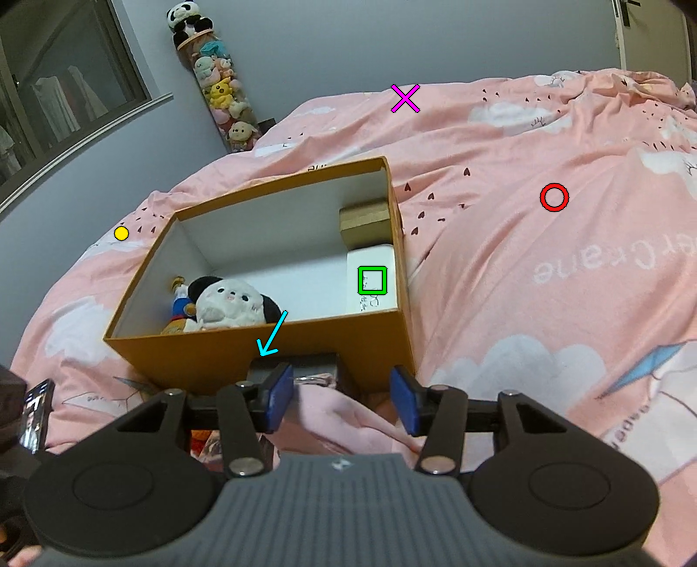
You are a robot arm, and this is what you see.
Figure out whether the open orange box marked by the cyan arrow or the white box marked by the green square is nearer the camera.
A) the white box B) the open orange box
B
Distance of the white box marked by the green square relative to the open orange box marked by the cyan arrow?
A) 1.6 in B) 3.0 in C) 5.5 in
C
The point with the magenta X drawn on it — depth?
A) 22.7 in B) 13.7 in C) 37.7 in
A
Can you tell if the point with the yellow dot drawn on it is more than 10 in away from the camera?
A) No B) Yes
B
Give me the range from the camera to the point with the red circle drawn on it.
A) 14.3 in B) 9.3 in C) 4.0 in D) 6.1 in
B
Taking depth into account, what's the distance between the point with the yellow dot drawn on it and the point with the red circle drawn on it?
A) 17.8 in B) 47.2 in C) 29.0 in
C
